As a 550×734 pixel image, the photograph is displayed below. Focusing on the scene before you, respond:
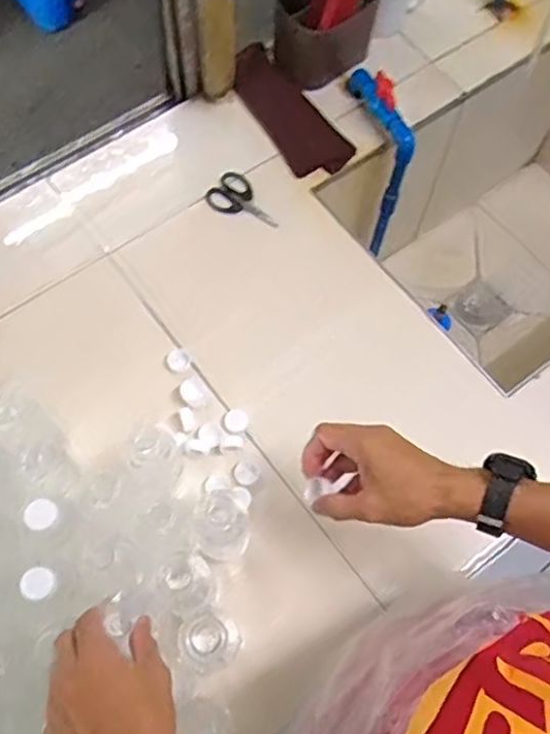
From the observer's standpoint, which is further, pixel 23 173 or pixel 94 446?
pixel 23 173

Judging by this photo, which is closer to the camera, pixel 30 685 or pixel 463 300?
pixel 30 685

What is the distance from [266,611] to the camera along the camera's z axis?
70.5 cm

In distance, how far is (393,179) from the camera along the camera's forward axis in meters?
1.005

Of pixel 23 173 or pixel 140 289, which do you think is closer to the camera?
pixel 140 289

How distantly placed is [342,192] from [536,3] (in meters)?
0.498

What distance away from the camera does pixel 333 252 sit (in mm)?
914

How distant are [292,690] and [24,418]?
1.356 feet

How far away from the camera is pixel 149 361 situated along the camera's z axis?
0.811 meters

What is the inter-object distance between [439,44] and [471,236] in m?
0.386

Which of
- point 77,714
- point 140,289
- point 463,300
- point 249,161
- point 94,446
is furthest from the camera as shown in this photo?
point 463,300

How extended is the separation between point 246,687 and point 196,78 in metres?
0.836

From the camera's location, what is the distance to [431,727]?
34.6 centimetres

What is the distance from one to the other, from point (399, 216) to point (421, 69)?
350 millimetres

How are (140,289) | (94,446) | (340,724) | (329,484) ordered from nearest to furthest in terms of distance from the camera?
(340,724) → (329,484) → (94,446) → (140,289)

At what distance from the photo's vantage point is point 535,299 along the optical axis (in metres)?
1.328

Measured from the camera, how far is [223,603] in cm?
69.5

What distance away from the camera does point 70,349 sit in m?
0.817

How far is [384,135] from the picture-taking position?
957mm

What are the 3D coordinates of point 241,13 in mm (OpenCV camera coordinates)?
(-50, -529, 975)

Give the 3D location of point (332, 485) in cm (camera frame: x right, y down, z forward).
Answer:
(5.5, 11.3, 59.7)

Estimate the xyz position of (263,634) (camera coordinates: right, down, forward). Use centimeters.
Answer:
(-1.3, 30.0, 69.6)

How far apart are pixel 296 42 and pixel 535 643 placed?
0.885 m
